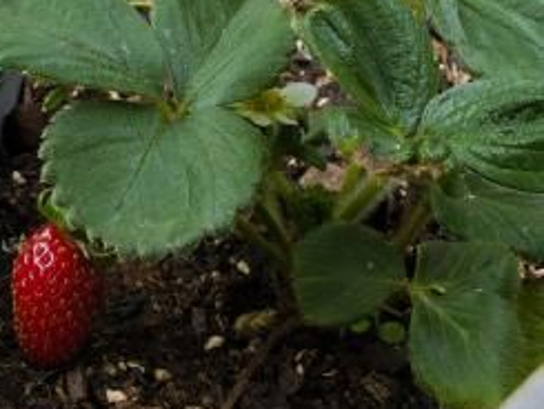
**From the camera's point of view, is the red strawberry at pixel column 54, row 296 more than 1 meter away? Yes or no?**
no

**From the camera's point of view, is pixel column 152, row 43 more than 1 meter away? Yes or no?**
no

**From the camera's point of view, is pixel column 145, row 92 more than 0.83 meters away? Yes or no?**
no

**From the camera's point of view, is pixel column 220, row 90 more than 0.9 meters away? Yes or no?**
no

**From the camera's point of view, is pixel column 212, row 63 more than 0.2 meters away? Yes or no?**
yes

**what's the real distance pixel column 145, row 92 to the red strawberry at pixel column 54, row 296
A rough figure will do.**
8 centimeters

